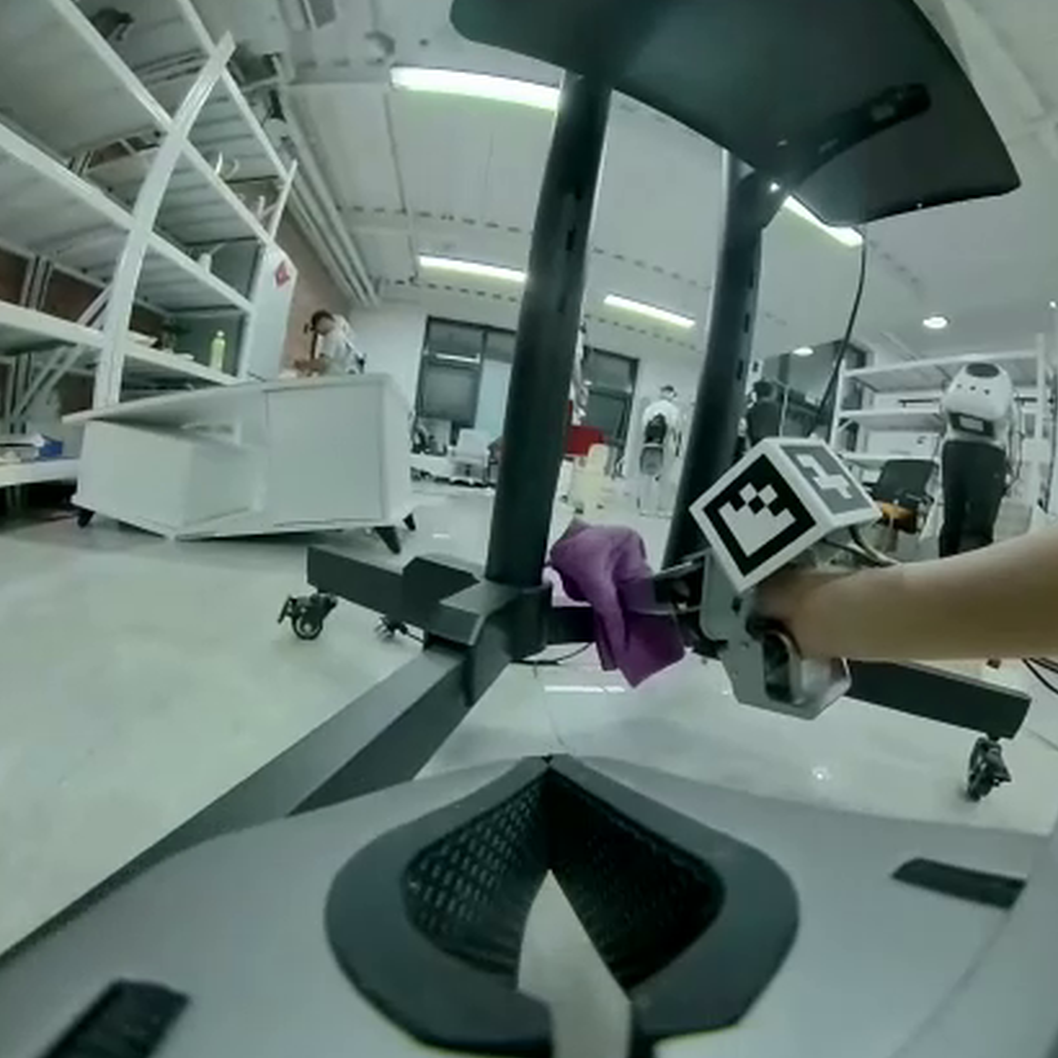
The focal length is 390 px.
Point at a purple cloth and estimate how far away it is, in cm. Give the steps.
Position in the image: (597, 561)
Edges: (582, 524), (657, 671)
Size in the image = √((657 − 582)² + (671 − 524)²) = 165 px
Actual size ≈ 15.0 cm
Distance = focal length × actual size ÷ size in the image = 390 × 15.0 ÷ 165 = 35.5 cm
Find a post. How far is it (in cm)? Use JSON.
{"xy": [550, 303], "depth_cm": 26.2}
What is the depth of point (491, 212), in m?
3.06
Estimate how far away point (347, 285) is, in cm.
408.5
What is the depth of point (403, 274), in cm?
431.4
